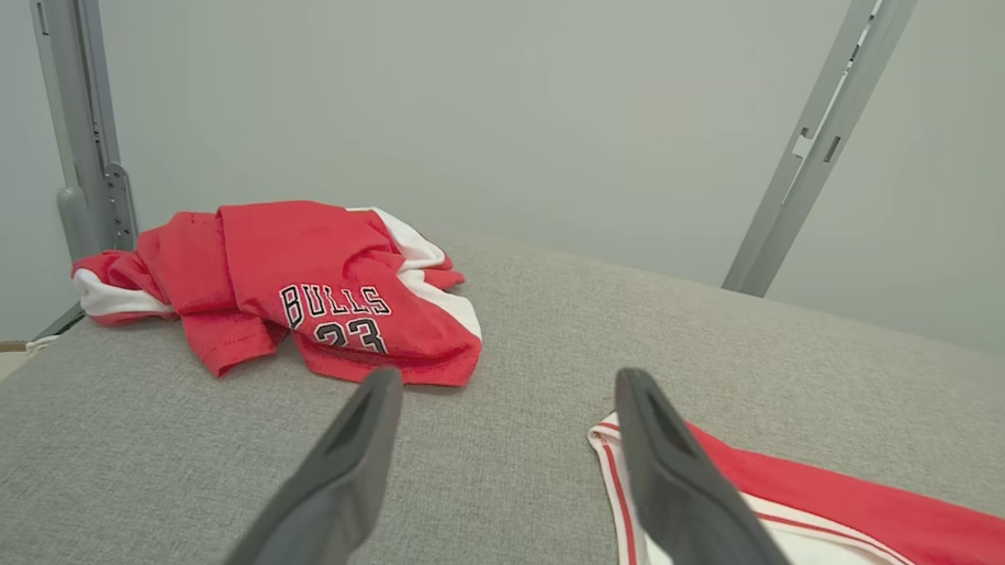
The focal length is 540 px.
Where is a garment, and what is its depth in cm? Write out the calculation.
Pixel: (264, 270)
Opposite edges: (73, 280), (463, 297)
Size in pixels = sqrt((463 - 73)^2 + (297 - 280)^2) = 390 px
True size ≈ 24.0 cm
Depth = focal length * true size / size in pixels = 540 * 24.0 / 390 = 33.2 cm
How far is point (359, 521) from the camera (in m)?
0.083
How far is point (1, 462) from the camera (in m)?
0.236
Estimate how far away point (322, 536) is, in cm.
7.2
